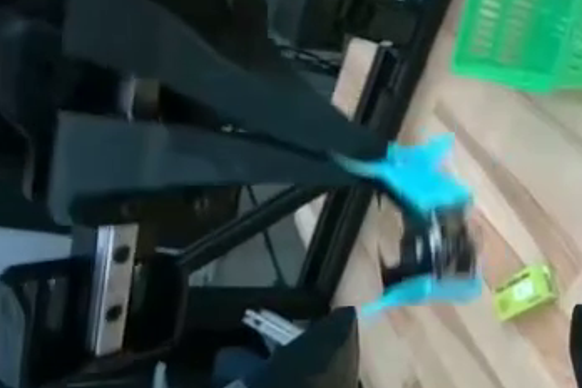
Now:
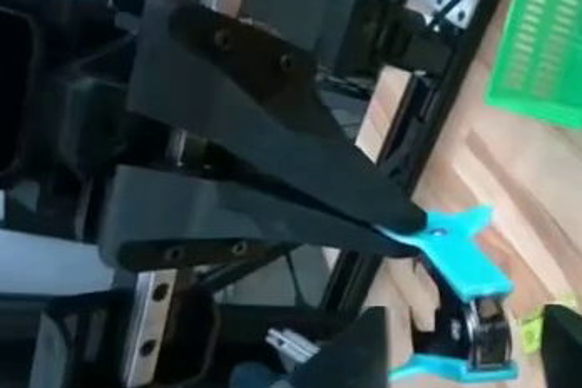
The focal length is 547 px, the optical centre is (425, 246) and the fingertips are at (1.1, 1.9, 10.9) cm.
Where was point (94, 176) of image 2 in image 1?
[38, 131]
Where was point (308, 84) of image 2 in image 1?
[258, 28]
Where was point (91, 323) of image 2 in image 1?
[51, 291]
